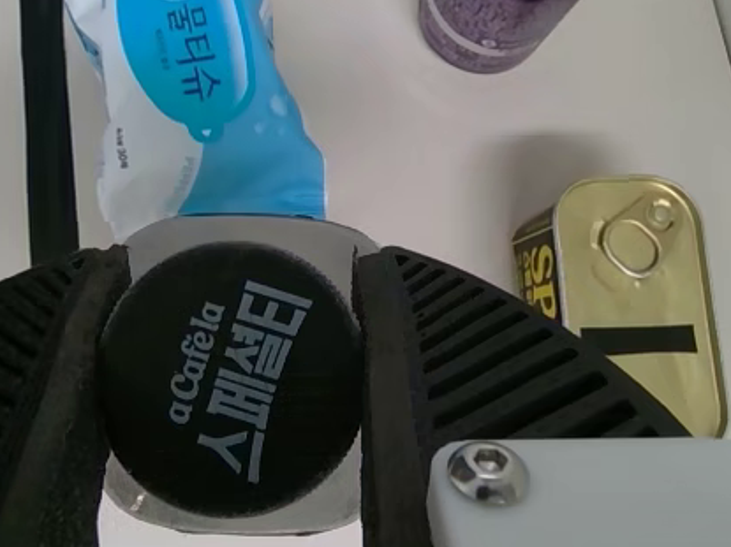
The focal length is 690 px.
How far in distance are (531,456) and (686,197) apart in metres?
0.23

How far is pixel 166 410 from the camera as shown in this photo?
0.09 m

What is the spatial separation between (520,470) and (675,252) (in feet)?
0.74

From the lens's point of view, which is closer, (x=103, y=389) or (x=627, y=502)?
(x=627, y=502)

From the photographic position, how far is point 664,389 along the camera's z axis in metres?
0.26

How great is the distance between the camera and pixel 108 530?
0.868 feet

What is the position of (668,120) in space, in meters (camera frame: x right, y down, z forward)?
(0.138, -0.071, 0.327)

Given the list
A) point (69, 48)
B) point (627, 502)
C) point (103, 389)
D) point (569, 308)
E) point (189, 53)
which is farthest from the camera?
point (69, 48)

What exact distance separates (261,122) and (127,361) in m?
0.17

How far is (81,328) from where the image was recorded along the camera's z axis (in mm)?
92

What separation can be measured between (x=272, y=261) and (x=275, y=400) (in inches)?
0.73

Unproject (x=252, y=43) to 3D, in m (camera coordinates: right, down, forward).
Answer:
(-0.041, -0.084, 0.242)

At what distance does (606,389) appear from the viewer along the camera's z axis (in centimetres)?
8.4

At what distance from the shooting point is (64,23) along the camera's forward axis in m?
0.29

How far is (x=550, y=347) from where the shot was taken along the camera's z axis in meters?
0.09

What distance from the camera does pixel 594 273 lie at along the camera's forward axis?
260 millimetres

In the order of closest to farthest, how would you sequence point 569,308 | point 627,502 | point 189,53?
1. point 627,502
2. point 189,53
3. point 569,308

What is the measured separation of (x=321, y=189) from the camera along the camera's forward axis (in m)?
0.26

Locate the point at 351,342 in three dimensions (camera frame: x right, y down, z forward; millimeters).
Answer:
(-2, 9, 95)

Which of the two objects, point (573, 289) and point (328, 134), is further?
point (328, 134)

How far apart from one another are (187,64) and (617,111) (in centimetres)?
19.8

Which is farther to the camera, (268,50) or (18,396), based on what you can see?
(268,50)

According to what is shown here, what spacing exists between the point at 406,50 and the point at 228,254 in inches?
9.52
